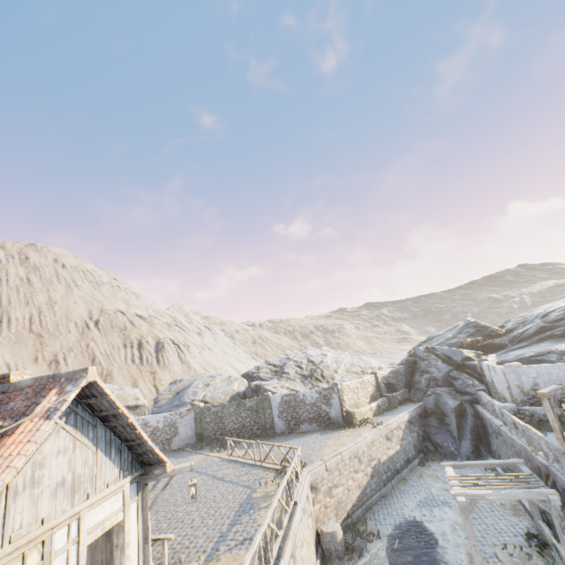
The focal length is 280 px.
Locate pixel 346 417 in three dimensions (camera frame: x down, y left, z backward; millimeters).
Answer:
(10306, -4899, -21625)

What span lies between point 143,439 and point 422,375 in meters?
25.4

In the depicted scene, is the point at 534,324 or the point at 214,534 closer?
the point at 214,534

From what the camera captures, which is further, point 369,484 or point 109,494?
point 369,484

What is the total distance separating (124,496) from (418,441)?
21.6m

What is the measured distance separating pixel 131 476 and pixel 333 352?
34.1m

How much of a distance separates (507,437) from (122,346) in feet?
186

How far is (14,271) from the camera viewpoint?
62.2 m

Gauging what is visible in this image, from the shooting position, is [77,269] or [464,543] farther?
[77,269]

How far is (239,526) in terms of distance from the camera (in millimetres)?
10359

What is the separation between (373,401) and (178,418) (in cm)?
1728

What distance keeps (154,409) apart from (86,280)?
62.6 m

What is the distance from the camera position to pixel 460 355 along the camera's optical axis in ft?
83.7

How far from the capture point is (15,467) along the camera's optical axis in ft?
15.5

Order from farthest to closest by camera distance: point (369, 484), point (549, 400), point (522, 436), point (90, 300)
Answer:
point (90, 300) → point (369, 484) → point (522, 436) → point (549, 400)

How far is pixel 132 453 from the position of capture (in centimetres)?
810

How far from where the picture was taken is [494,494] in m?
10.1

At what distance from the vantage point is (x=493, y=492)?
1014 centimetres

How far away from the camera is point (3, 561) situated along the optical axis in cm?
501

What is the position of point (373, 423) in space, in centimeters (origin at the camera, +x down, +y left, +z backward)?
(1019, -661, -2044)

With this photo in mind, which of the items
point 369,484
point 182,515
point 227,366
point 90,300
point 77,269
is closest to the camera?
point 182,515

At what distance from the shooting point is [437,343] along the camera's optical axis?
3052 centimetres

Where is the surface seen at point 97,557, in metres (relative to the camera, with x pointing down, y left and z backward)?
(7.92, 5.32, -8.13)
